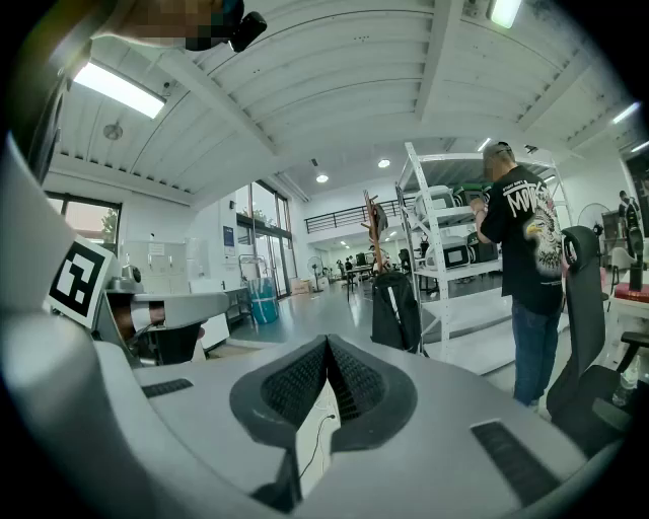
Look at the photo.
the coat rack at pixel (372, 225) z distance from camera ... 1052 mm
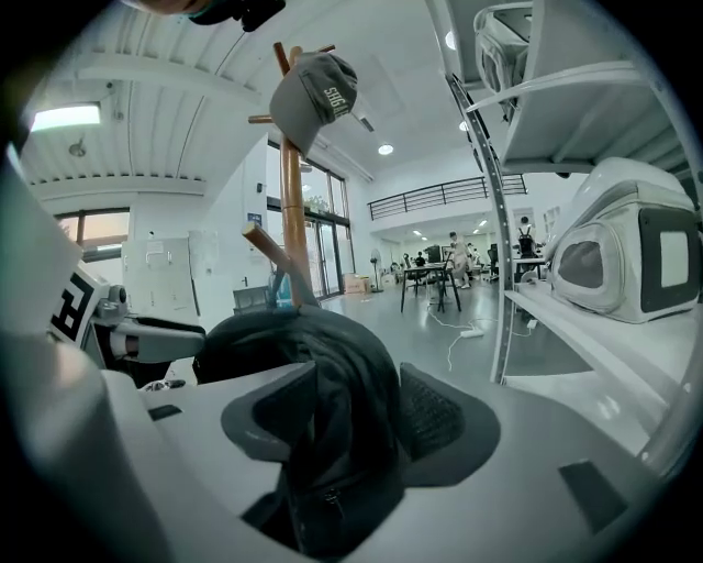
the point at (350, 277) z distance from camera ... 5267 mm
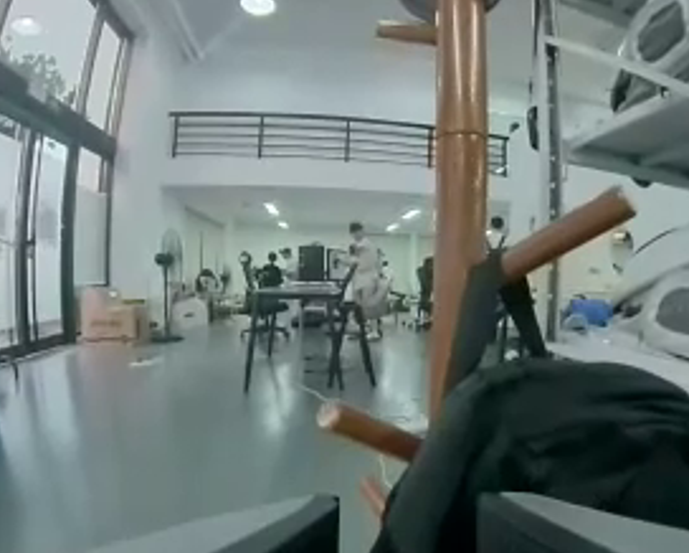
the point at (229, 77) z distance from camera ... 5656 mm
